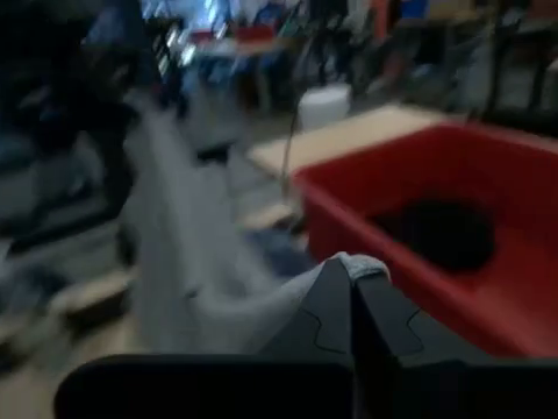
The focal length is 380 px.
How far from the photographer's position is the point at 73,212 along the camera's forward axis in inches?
46.22

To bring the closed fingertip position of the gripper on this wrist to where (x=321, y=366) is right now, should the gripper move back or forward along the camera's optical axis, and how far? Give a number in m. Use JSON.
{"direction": "back", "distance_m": 0.073}

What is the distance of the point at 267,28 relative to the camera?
4.586 metres

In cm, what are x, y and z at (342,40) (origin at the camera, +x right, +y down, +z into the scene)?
(80.4, -212.9, 469.1)

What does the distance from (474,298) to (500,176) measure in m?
0.275

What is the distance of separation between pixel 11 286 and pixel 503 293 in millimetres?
821

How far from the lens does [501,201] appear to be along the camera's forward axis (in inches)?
29.80

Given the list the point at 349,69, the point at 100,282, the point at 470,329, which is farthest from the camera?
the point at 349,69

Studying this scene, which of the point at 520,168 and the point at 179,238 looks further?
the point at 520,168

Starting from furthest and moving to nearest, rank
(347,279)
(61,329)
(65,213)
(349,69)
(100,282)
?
(349,69), (65,213), (100,282), (61,329), (347,279)

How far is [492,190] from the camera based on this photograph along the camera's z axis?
30.31 inches

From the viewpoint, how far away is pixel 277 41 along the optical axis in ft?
15.156

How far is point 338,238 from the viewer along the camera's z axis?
582 millimetres

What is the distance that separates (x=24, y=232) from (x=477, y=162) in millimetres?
1203

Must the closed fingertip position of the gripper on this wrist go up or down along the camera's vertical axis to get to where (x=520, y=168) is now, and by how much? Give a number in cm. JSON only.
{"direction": "up", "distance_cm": 10.0}

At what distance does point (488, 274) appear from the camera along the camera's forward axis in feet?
2.231

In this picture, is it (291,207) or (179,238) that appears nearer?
(179,238)

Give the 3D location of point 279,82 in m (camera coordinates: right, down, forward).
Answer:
(0.018, -1.625, 4.835)

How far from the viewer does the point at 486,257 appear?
2.266 feet

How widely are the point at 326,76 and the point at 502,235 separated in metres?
4.469

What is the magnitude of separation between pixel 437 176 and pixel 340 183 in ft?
0.885

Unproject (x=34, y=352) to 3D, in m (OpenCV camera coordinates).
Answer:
(-0.407, 0.239, 0.660)

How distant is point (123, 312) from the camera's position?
2.667 feet

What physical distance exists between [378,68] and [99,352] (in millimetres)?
4924

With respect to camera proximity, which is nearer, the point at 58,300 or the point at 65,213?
the point at 58,300

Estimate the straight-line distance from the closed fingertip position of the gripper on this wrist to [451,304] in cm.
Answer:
32.0

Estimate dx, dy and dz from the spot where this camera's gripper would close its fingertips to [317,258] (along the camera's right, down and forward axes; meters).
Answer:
(0.057, 0.076, 0.616)
